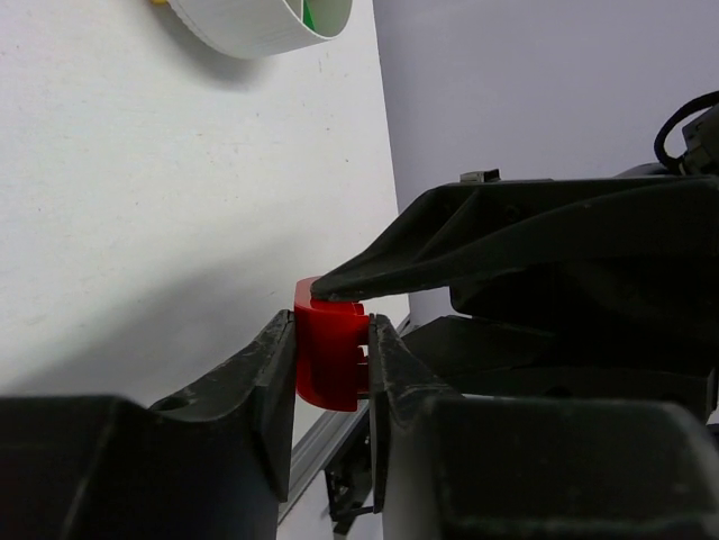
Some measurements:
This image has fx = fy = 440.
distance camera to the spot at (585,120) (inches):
24
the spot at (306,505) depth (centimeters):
44
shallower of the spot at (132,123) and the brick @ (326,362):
brick @ (326,362)
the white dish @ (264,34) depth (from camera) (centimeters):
29
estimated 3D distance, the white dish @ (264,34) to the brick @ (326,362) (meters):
0.25
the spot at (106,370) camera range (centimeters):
26
